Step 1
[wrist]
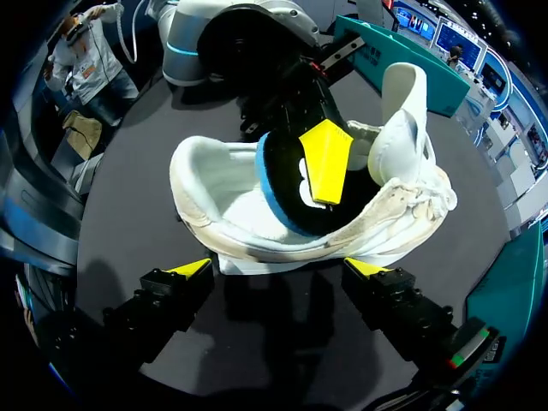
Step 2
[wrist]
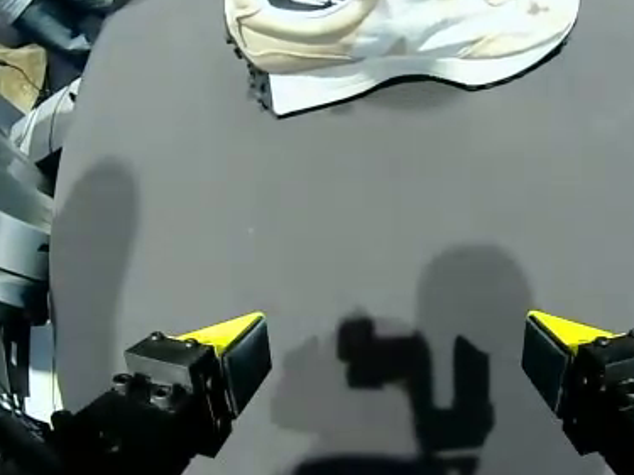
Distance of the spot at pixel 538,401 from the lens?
~17.9 centimetres
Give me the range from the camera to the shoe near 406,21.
~19.0 centimetres
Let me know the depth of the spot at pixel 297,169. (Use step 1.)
~9.6 centimetres
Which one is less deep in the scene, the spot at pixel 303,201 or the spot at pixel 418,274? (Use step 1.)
The spot at pixel 303,201
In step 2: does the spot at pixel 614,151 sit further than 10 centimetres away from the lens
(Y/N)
Y
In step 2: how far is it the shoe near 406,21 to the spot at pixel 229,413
~22.4 centimetres
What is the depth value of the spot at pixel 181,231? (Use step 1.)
~17.9 centimetres
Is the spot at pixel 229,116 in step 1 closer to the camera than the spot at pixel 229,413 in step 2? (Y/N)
N
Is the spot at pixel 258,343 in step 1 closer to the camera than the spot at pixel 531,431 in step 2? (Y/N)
Y
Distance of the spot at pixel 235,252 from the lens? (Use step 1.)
~9.7 centimetres
